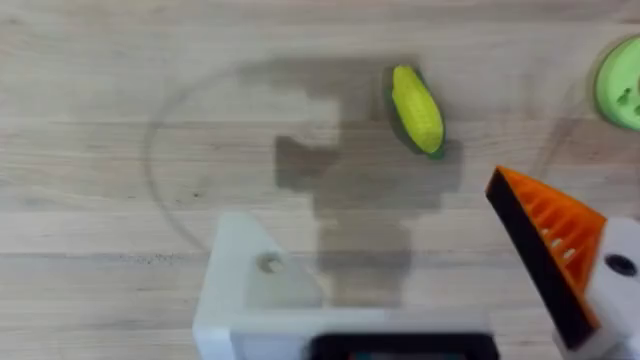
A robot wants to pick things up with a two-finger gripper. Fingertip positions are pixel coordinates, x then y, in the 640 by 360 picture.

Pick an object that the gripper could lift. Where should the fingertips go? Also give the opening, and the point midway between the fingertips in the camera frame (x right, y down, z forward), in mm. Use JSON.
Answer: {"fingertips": [[391, 129], [439, 98]], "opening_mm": 56, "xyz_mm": [98, -70, 364]}

